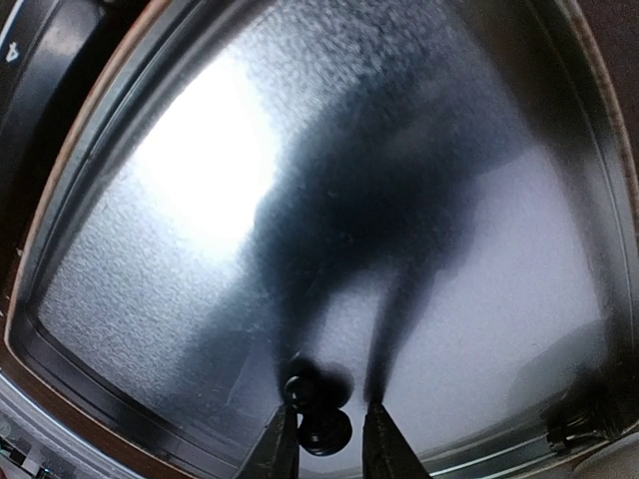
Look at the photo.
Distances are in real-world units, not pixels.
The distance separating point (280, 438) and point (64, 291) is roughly 73 millimeters.
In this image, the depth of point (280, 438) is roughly 72 millimeters.
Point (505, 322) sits 68 millimeters from the camera.
